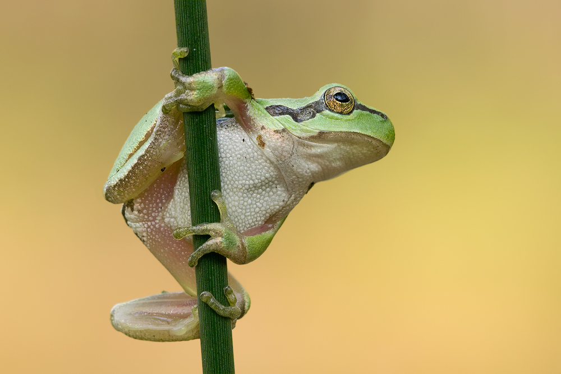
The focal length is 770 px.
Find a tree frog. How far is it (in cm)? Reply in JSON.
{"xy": [248, 183], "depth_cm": 11.1}
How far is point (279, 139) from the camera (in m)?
0.110
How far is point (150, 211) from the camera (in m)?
0.115
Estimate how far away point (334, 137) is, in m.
0.111
